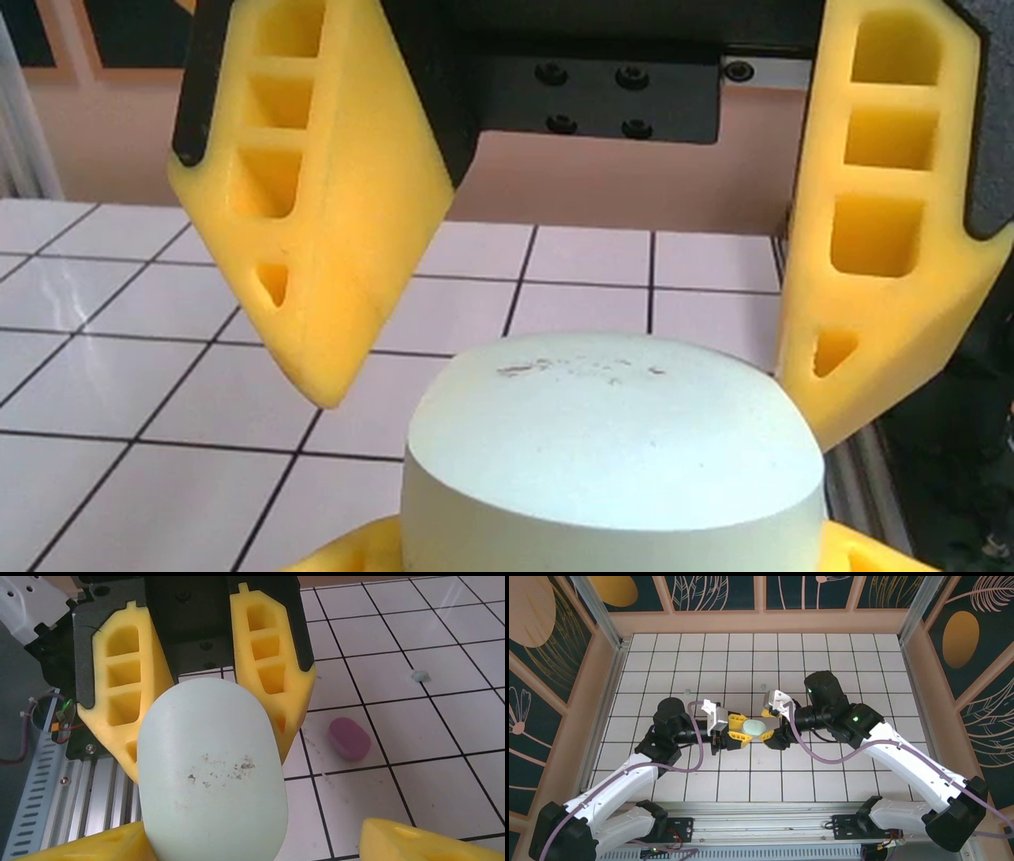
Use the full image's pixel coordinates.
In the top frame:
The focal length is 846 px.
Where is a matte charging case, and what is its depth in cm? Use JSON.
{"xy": [610, 542], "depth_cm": 6.2}
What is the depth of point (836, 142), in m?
0.10
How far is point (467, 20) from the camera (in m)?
0.16
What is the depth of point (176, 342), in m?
0.58
